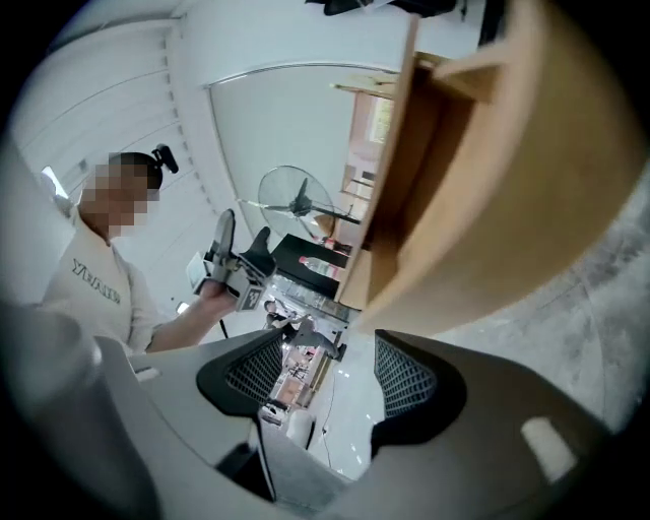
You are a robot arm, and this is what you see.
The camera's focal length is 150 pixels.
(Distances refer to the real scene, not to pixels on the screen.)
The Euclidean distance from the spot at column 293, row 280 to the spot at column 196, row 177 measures 2.27 m.
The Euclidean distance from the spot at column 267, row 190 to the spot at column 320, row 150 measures 0.63 m.
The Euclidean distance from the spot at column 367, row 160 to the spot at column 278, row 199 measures 0.87 m.
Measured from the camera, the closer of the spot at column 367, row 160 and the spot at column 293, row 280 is the spot at column 293, row 280.
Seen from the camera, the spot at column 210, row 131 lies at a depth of 1.34 m.
